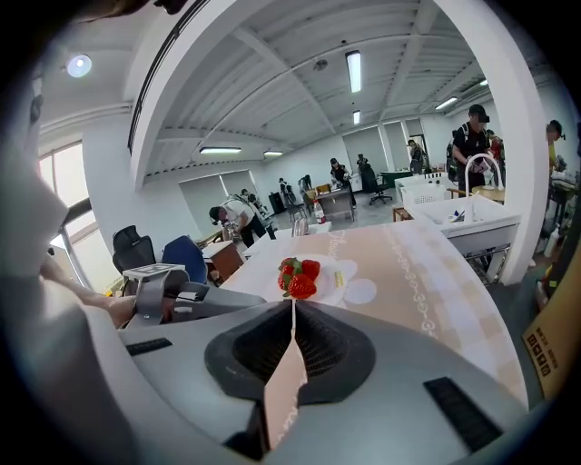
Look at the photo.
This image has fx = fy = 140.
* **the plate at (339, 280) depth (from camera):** 1 ft
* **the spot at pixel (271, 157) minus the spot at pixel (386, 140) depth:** 5 ft
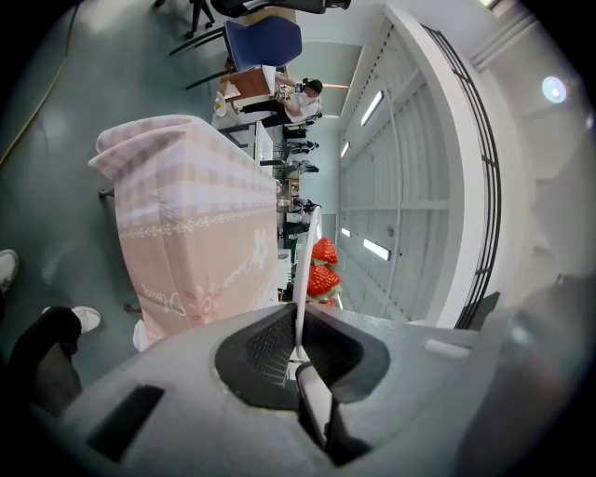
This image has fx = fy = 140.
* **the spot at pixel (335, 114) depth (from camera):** 13 ft
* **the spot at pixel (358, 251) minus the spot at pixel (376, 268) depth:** 4 ft
